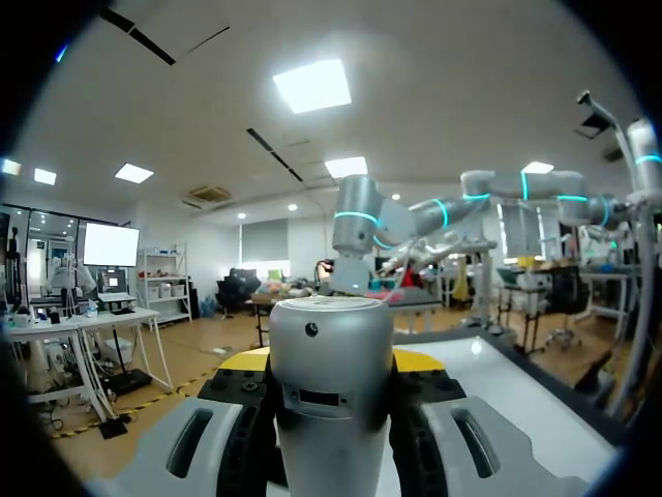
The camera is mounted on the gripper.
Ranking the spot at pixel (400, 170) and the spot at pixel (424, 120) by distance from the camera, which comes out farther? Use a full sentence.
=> From the camera's viewpoint, the farther of the spot at pixel (400, 170) and the spot at pixel (424, 120) is the spot at pixel (400, 170).
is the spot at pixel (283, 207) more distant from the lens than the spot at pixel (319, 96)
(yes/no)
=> yes
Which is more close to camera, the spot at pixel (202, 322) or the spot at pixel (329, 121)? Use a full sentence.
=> Looking at the spot at pixel (202, 322) and the spot at pixel (329, 121), what sits nearer the lens is the spot at pixel (329, 121).
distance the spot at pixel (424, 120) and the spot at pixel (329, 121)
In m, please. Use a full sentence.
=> The real-world distance between the spot at pixel (424, 120) and the spot at pixel (329, 121) is approximately 1.11 m.
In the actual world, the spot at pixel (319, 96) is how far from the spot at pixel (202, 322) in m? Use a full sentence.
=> Measured in 3D, the distance from the spot at pixel (319, 96) to the spot at pixel (202, 322) is 4.46 m.
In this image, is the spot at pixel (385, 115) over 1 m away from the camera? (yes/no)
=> yes
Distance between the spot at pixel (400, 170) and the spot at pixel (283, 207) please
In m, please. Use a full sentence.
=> The distance of the spot at pixel (400, 170) from the spot at pixel (283, 207) is about 2.66 m.
